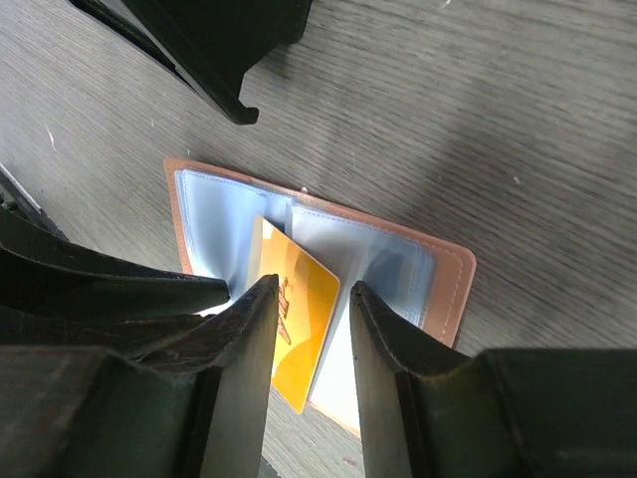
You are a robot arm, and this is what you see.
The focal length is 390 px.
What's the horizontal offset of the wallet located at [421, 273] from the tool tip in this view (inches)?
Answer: Right 1.5 in
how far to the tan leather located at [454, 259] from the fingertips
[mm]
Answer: 53 mm
